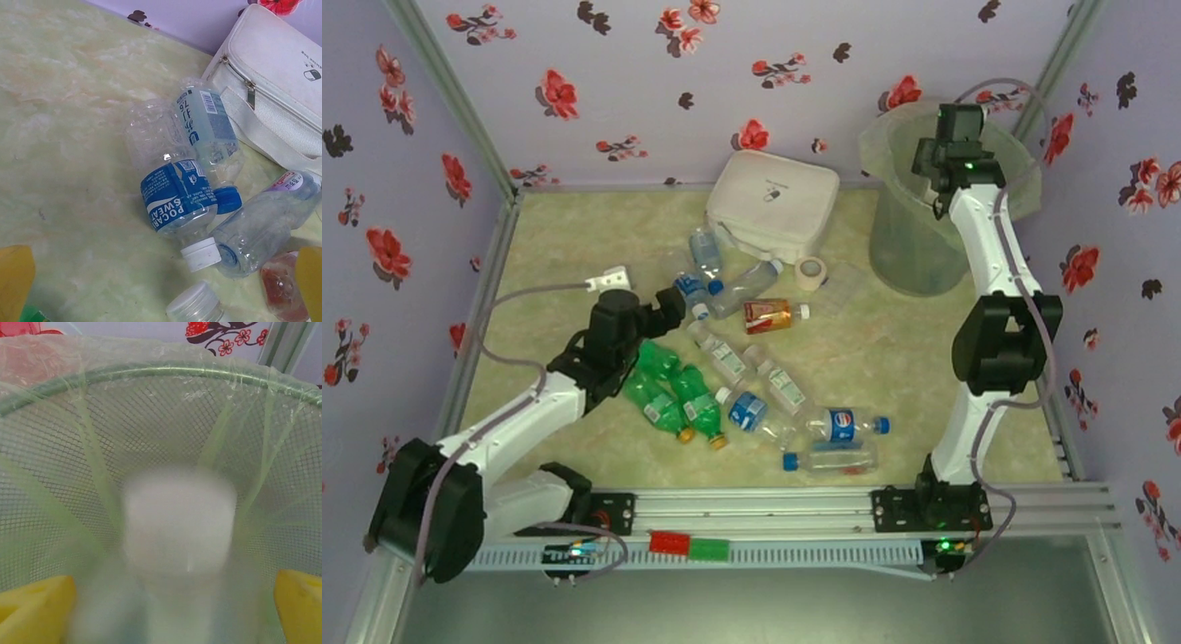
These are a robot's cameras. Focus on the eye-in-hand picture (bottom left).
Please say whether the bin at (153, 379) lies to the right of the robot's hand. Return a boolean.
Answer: false
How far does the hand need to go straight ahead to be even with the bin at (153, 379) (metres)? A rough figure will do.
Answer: Looks like 0.08 m.
